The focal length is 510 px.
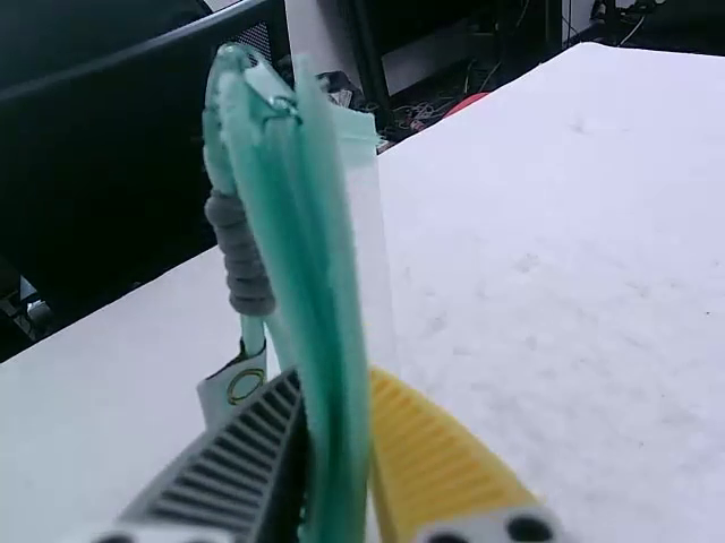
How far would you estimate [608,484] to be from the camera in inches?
9.43

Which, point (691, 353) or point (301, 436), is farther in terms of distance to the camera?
point (691, 353)

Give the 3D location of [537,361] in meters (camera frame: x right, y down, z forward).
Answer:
(0.106, 0.055, 0.295)

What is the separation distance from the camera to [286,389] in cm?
11.6

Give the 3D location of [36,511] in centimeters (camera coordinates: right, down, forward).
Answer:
(-18.0, 14.1, 29.4)

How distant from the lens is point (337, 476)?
4.27 inches

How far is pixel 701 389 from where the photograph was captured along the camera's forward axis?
0.867 feet

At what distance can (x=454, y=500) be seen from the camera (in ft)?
0.297

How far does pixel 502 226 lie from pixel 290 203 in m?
0.317

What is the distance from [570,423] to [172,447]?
0.225 meters

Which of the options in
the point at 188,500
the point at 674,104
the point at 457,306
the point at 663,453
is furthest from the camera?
the point at 674,104

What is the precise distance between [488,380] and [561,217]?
156mm

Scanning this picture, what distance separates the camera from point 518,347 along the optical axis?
1.001ft

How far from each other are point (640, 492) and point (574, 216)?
0.674 ft

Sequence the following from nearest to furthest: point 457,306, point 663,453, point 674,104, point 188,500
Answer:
point 188,500 < point 663,453 < point 457,306 < point 674,104

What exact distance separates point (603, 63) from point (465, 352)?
1.356ft

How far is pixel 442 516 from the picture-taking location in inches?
3.47

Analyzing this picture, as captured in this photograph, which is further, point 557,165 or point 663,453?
point 557,165

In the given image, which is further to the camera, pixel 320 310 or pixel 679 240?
pixel 679 240

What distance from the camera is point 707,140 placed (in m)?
0.418

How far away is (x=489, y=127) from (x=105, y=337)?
0.386 metres

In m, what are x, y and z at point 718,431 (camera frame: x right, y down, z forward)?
(0.177, 0.080, 0.247)

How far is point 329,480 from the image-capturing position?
0.108m
